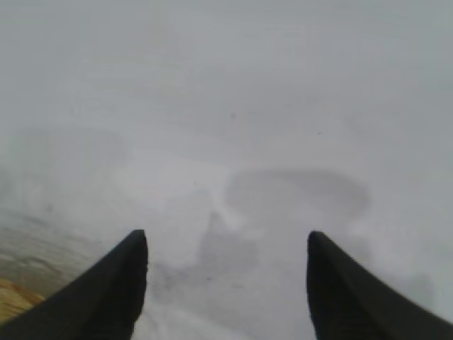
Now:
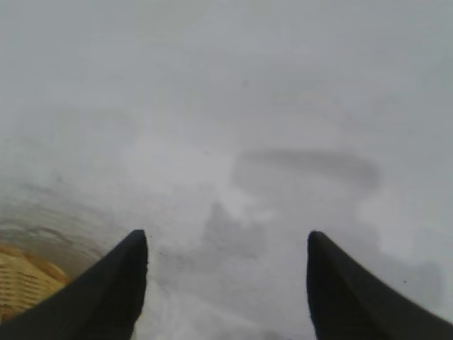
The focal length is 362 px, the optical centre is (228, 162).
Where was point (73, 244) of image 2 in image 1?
[62, 274]
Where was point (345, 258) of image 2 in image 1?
on the gripper
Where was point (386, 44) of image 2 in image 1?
[365, 79]
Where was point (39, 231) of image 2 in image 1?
[28, 261]
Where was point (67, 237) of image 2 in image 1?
[56, 267]
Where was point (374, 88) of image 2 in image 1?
[355, 121]
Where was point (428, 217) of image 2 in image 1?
[410, 245]
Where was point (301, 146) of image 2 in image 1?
[286, 175]
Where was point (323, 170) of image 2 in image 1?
[308, 199]
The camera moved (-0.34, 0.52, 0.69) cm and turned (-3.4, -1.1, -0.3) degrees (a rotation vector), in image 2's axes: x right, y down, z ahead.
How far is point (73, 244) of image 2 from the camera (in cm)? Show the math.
Match in image 1: (62, 274)
Lens distortion: small
With the camera's turn undone = (62, 274) rotated by (3.4, 1.1, 0.3) degrees = (72, 249)
Parallax in y = 249 - 244 = 5 px, too small to triangulate
Depth by eye: about 25.2 cm
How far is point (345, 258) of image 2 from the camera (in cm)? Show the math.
Match in image 1: it moves with the camera, so can't triangulate
Depth by eye: about 10.1 cm
